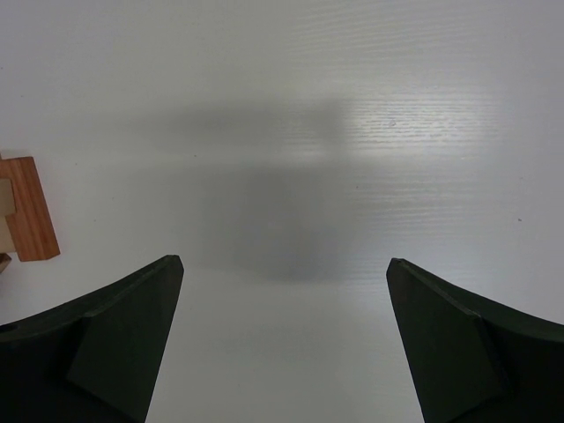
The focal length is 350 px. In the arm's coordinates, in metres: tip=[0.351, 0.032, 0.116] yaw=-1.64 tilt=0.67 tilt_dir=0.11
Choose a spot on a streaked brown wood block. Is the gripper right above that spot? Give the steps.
Streaked brown wood block: pixel (30, 225)
Spot straight below the gripper: (306, 211)
Gap right in the image ≈ -0.234 m
Gap up in the image ≈ -0.014 m
Image right, in the arm's axes = (cos(yaw), sin(yaw)) = (cos(-1.64), sin(-1.64)) = (-0.069, -0.998)
Image up, in the arm's axes = (-sin(yaw), cos(yaw)) = (0.998, -0.069)
Move = gap right * image right + gap up * image up = -0.234 * (-0.069, -0.998) + (-0.014) * (0.998, -0.069) = (0.002, 0.234) m
New position = tip + move = (0.351, 0.032) + (0.002, 0.234) = (0.353, 0.266) m
Distance to move = sqrt(0.002^2 + 0.234^2) = 0.234 m
Lined up (within 0.02 m)? 0.234 >= 0.02, so no
